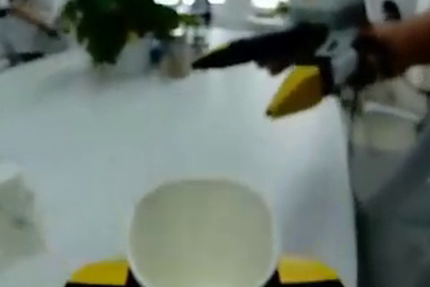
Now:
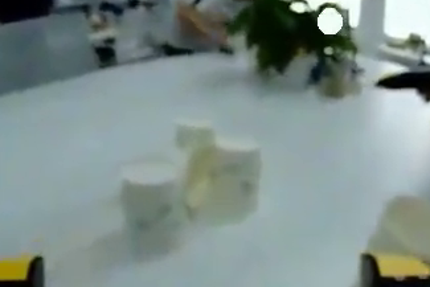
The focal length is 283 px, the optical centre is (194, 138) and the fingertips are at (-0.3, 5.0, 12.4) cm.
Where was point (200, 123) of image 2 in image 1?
out of view
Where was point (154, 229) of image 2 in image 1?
out of view
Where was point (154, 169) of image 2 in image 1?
out of view
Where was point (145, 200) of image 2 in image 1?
out of view
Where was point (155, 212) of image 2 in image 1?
out of view
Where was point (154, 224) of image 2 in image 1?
out of view
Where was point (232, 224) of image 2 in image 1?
[27, 258]
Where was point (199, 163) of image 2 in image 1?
out of view
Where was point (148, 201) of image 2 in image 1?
out of view
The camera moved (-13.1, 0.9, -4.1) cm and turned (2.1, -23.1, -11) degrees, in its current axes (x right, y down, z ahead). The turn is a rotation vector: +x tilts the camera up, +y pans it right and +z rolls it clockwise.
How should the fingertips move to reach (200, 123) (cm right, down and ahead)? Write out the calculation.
Match in image 1: out of view, so can't triangulate
Estimated depth ≈ 35.5 cm
Right of the camera = (x − centre x) × depth ÷ focal length = (200 − 194) × 35.5 ÷ 283 = 0.8 cm
Down from the camera = (y − centre y) × depth ÷ focal length = (123 − 138) × 35.5 ÷ 283 = -1.9 cm
Offset = (right, down, depth) − fingertips = (0.8, -1.9, 35.5) − (-0.3, 5.0, 12.4) = (1.1, -6.9, 23.1) cm
Is that point where the fingertips would close? no
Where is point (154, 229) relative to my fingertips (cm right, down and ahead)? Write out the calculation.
Match in image 1: out of view, so can't triangulate
Estimated depth ≈ 25.0 cm
Right of the camera ≈ -3.7 cm
Down from the camera ≈ 8.4 cm
Offset = (right, down, depth) − fingertips = (-3.7, 8.4, 25.0) − (-0.3, 5.0, 12.4) = (-3.4, 3.4, 12.6) cm
Is that point where the fingertips would close? no
